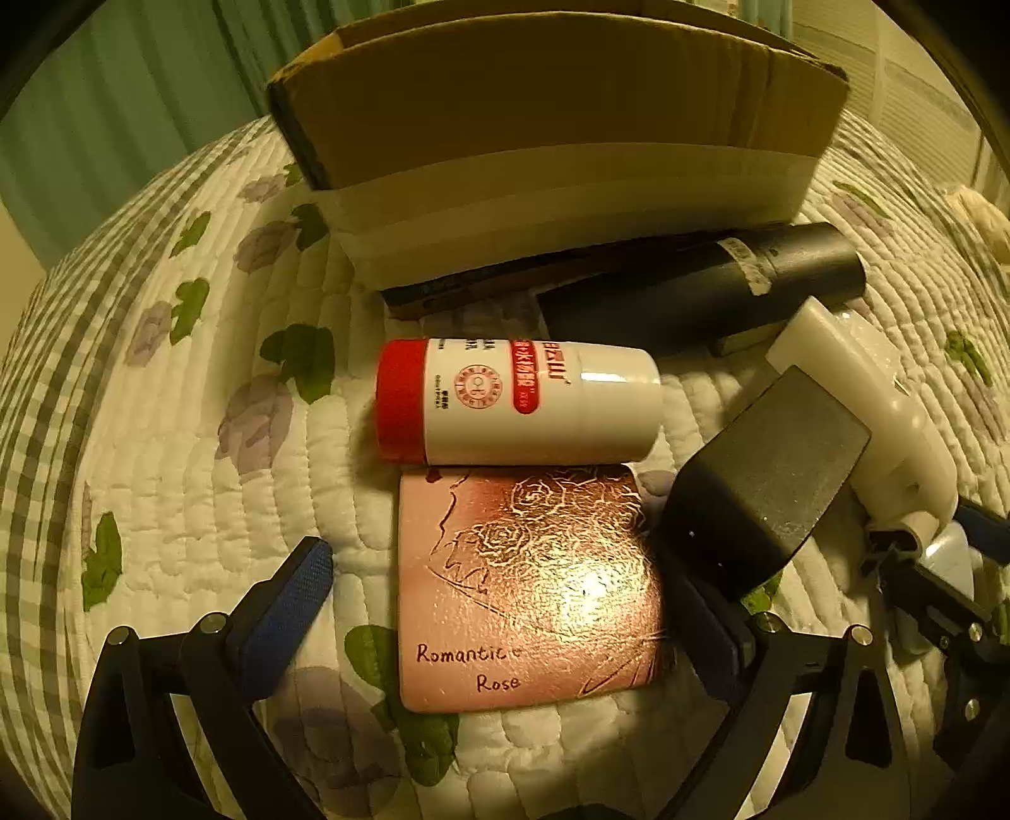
Query: the red-capped white bottle at column 518, row 401 how wide
Tell me briefly.
Result: Maybe 0.033 m.
Query: depth from camera for the red-capped white bottle at column 518, row 401
Tell me briefly.
Result: It's about 0.095 m away.
Query: What is the depth value of the box at column 556, row 127? Tell me briefly.
Result: I'd say 0.082 m.
